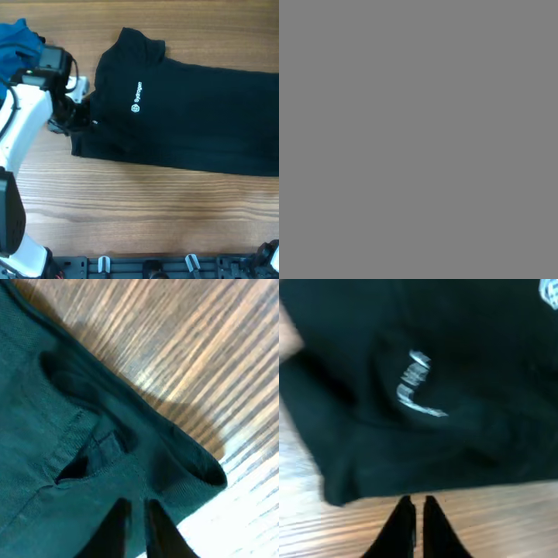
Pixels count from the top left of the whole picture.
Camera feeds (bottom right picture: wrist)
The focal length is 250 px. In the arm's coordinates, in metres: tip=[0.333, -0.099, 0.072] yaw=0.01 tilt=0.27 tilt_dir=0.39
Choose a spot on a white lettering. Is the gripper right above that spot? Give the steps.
White lettering: pixel (416, 383)
Where the gripper would land: (389, 428)
Gap right in the picture ≈ 0.018 m
Gap up in the picture ≈ 0.029 m
Picture right, in the arm's axes = (cos(yaw), sin(yaw)) = (cos(0.01), sin(0.01)) = (1.000, 0.010)
Picture up, in the arm's axes = (-sin(yaw), cos(yaw)) = (-0.010, 1.000)
Move = gap right × picture right + gap up × picture up = 0.018 × (1.000, 0.010) + 0.029 × (-0.010, 1.000) = (0.018, 0.029) m
Target = tip + move = (0.333, -0.099) + (0.018, 0.029) = (0.351, -0.070) m
Distance to move = √(0.018² + 0.029²) = 0.034 m
Lined up (within 0.02 m)? 0.034 ≥ 0.02, so no
